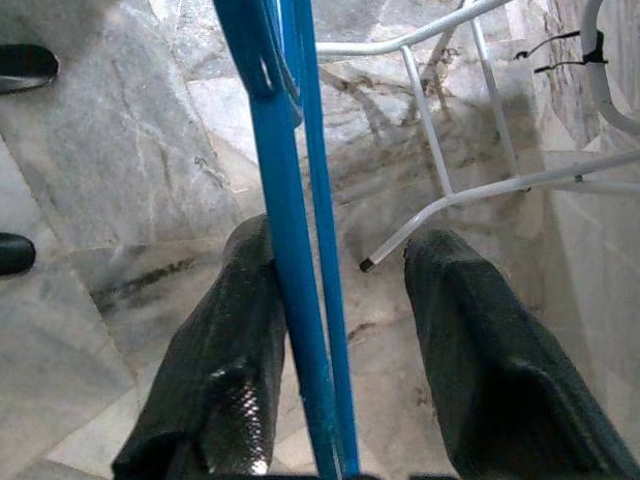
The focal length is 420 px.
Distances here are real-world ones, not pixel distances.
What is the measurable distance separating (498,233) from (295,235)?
1.17 metres

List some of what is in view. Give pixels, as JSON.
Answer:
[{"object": "hanger", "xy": [280, 199]}]

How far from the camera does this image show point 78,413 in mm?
713

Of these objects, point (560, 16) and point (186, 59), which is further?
point (560, 16)

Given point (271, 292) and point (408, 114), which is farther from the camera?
point (408, 114)

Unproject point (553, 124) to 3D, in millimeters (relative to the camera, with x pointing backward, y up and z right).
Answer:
(-1244, 340, 688)

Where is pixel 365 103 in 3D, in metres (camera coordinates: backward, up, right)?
(-0.943, 0.304, 0.101)

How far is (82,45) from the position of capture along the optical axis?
0.69 m

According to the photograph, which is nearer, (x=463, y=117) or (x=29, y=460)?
(x=29, y=460)

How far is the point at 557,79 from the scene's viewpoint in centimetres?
124.9

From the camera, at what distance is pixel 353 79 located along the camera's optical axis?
926 millimetres

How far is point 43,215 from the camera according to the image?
2.220 feet

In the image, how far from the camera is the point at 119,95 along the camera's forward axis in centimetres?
71.8

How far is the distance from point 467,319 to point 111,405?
820 millimetres

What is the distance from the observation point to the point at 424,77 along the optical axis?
3.299 feet

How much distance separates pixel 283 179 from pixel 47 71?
769 mm

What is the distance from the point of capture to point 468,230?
1089mm

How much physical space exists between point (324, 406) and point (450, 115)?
1.07 metres
